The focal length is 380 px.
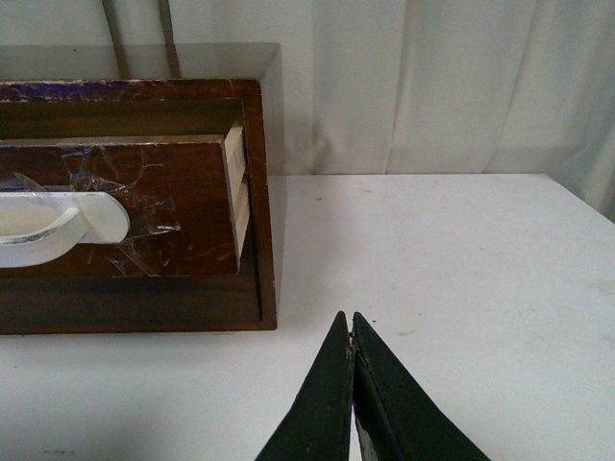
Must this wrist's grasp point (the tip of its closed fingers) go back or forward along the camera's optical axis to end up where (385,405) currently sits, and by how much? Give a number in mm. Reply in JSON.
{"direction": "back", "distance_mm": 32}

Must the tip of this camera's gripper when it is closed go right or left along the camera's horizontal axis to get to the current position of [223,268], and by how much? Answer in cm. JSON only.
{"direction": "left", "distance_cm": 5.6}

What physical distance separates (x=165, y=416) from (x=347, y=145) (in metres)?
0.467

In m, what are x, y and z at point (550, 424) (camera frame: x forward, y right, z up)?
(0.271, 0.173, -0.136)

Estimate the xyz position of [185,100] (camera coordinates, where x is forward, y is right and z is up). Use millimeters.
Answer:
(235, -75, 83)

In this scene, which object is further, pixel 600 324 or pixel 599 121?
pixel 599 121

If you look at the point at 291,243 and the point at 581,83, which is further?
the point at 581,83

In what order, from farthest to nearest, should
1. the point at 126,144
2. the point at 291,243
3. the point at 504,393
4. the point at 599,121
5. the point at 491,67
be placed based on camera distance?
the point at 599,121
the point at 491,67
the point at 291,243
the point at 504,393
the point at 126,144

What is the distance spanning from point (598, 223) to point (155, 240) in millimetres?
569

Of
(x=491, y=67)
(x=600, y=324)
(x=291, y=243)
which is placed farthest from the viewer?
(x=491, y=67)

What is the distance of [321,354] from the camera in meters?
0.082

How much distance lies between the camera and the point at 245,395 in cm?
29.1

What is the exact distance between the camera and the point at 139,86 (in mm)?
231

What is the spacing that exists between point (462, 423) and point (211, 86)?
285mm

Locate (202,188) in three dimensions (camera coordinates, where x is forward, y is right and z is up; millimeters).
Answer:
(194, -54, 24)

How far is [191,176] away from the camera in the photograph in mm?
190

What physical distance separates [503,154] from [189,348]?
1.855 feet

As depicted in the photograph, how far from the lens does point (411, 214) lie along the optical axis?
1.759 ft

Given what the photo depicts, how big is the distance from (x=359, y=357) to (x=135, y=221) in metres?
0.160

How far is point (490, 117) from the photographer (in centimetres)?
58.0

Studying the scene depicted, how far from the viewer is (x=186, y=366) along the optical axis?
31.3 centimetres

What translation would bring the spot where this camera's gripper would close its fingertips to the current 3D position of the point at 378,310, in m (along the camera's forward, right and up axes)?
(0.272, 0.061, -0.051)

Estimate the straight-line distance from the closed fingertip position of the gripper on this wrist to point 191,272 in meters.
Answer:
0.142

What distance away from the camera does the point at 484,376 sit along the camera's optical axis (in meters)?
0.306

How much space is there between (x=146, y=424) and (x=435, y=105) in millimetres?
539

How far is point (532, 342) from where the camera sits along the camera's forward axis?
1.109 ft

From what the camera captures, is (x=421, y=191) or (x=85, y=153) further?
(x=421, y=191)
